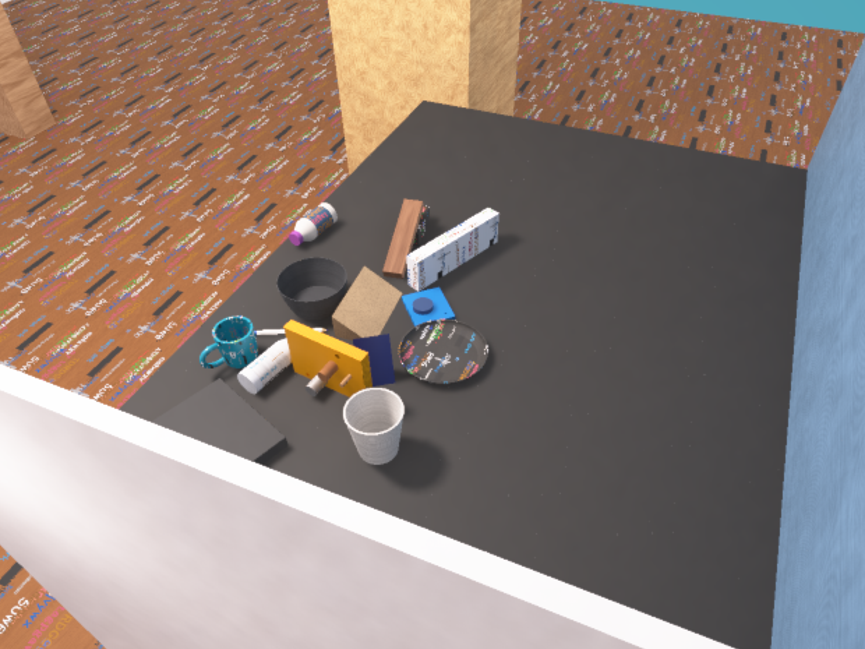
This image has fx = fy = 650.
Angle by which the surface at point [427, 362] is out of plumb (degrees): 90
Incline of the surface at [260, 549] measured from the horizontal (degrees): 90
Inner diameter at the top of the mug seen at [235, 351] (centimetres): 6.1
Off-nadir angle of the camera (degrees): 47
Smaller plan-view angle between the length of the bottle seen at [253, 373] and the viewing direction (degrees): 36
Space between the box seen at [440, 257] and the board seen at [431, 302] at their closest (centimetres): 0.9
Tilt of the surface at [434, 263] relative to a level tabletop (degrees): 90
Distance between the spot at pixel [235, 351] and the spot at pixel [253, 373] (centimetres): 6.3
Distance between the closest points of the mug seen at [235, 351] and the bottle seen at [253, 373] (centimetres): 2.1
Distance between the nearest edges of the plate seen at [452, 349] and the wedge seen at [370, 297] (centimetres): 5.4
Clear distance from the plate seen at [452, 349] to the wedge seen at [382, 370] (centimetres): 1.5
